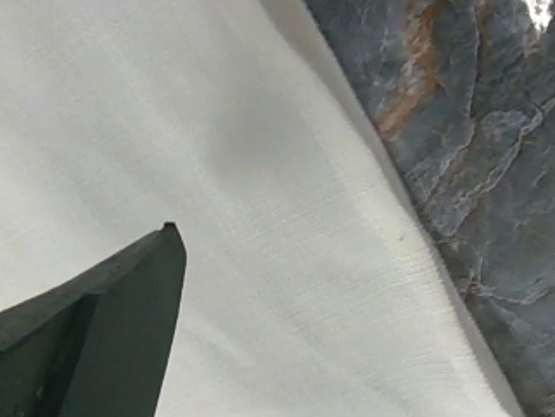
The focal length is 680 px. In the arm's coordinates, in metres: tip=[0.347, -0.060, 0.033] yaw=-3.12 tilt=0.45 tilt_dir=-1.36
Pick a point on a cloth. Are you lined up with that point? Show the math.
Cloth: at (80, 59)
Spot straight below the gripper: (378, 199)
Error right in the picture ≈ -0.070 m
Error up in the picture ≈ 0.036 m
Picture right, in the arm's axes = (cos(yaw), sin(yaw)) = (cos(-3.12), sin(-3.12)) = (-1.000, -0.022)
Picture up, in the arm's axes = (-sin(yaw), cos(yaw)) = (0.022, -1.000)
Move = error right * picture right + error up * picture up = -0.070 * (-1.000, -0.022) + 0.036 * (0.022, -1.000) = (0.071, -0.034) m
Goal = tip + move = (0.347, -0.060) + (0.071, -0.034) = (0.418, -0.094) m
Distance to move = sqrt(0.071^2 + (-0.034)^2) = 0.079 m
Lined up (within 0.02 m)? 0.079 >= 0.02, so no
